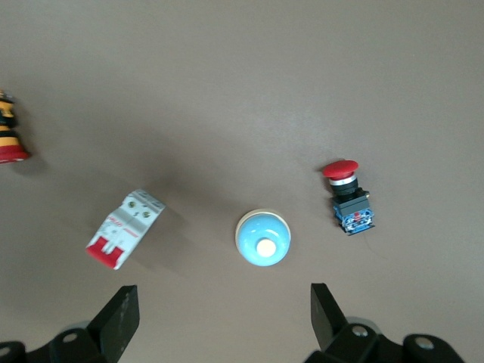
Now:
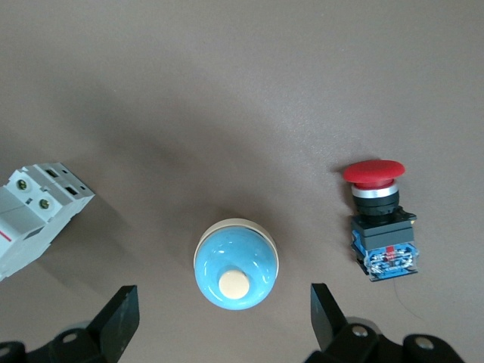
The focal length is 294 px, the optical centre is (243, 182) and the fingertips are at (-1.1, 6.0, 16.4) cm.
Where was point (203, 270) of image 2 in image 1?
[245, 243]
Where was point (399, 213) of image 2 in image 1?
[359, 191]
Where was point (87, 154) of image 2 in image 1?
[158, 181]
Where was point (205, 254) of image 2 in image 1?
[244, 234]
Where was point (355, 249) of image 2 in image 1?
[336, 218]
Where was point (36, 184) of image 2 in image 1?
[140, 203]
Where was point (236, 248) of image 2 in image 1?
[263, 227]
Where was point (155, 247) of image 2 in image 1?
[208, 235]
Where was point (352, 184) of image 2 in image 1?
[329, 177]
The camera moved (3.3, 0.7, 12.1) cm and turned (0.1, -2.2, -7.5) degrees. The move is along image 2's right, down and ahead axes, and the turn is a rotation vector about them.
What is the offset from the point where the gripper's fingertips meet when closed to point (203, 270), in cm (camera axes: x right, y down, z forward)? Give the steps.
Match in image 1: (245, 243)
Lens distortion: small
With the camera's turn undone = (245, 243) rotated by (-0.1, 2.2, 7.5) degrees = (248, 244)
Disparity in x = 248 - 203 = 45 px
Pixels from centre = 248 - 243 = 5 px
Depth = (focal length * move right - pixels from centre * move ahead) / disparity = (294 * 3.3 - 5 * 12.1) / 45 = (970.2 - 60.5) / 45 = 909.7 / 45 = 20.2 cm
Right of the camera = (x - centre x) * depth / focal length = (203 - 243) * 20.2 / 294 = -2.7 cm
Down from the camera = (y - centre y) * depth / focal length = (270 - 182) * 20.2 / 294 = 6.0 cm
Offset = (right, down, depth) - fingertips = (-2.7, 6.0, 20.2) - (-1.1, 6.0, 16.4) = (-1.6, 0.0, 3.8) cm
Between the fingers? no
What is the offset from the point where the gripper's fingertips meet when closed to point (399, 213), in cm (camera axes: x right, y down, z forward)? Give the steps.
Match in image 1: (359, 191)
Lens distortion: small
With the camera's turn undone = (359, 191) rotated by (-0.1, 2.2, 7.5) degrees = (370, 208)
Disparity in x = 370 - 399 = -29 px
Pixels from centre = 370 - 243 = 127 px
Depth = (focal length * move right - pixels from centre * move ahead) / disparity = (294 * 3.3 - 127 * 12.1) / (-29) = (970.2 - 1536.7) / (-29) = -566.5 / (-29) = 19.5 cm
Right of the camera = (x - centre x) * depth / focal length = (399 - 243) * 19.5 / 294 = 10.3 cm
Down from the camera = (y - centre y) * depth / focal length = (213 - 182) * 19.5 / 294 = 2.1 cm
Offset = (right, down, depth) - fingertips = (10.3, 2.1, 19.5) - (-1.1, 6.0, 16.4) = (11.4, -3.9, 3.1) cm
Between the fingers? no
